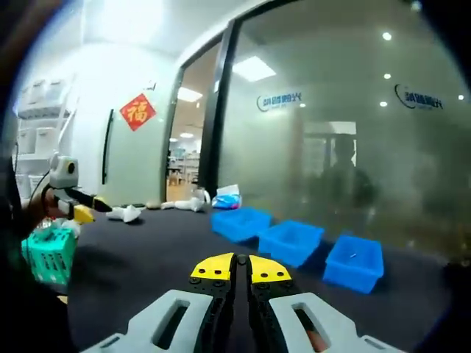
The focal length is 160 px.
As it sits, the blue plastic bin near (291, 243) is 2.0 in tall.
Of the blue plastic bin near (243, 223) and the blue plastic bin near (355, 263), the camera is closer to the blue plastic bin near (355, 263).
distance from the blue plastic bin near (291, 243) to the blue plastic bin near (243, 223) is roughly 7.5 in
